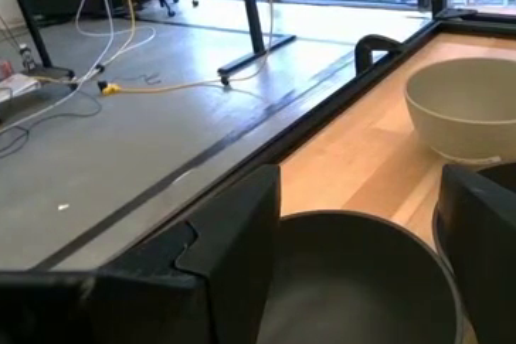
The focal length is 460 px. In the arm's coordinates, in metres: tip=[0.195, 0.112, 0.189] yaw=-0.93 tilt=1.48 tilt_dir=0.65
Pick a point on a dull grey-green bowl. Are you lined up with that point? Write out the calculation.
Dull grey-green bowl: pixel (482, 101)
Going straight down, the gripper lands: below the picture
Error right in the picture: about 0.153 m
Error up in the picture: about 0.372 m
Picture right, in the arm's axes = (cos(yaw), sin(yaw)) = (cos(-0.93), sin(-0.93)) = (0.598, -0.802)
Picture up, in the arm's axes = (-sin(yaw), cos(yaw)) = (0.802, 0.598)
Move = error right * picture right + error up * picture up = 0.153 * (0.598, -0.802) + 0.372 * (0.802, 0.598) = (0.390, 0.100) m
Goal = tip + move = (0.195, 0.112) + (0.390, 0.100) = (0.585, 0.212) m
Distance to move = sqrt(0.390^2 + 0.100^2) = 0.403 m
Lined up (within 0.02 m)? 0.403 >= 0.02, so no
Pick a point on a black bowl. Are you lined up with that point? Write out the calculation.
Black bowl: pixel (363, 299)
Going straight down, the gripper lands: below the picture
Error right in the picture: about 0.001 m
Error up in the picture: about 0.123 m
Picture right, in the arm's axes = (cos(yaw), sin(yaw)) = (cos(-0.93), sin(-0.93)) = (0.598, -0.802)
Picture up, in the arm's axes = (-sin(yaw), cos(yaw)) = (0.802, 0.598)
Move = error right * picture right + error up * picture up = 0.001 * (0.598, -0.802) + 0.123 * (0.802, 0.598) = (0.099, 0.073) m
Goal = tip + move = (0.195, 0.112) + (0.099, 0.073) = (0.294, 0.185) m
Distance to move = sqrt(0.099^2 + 0.073^2) = 0.123 m
Lined up (within 0.02 m)? 0.123 >= 0.02, so no
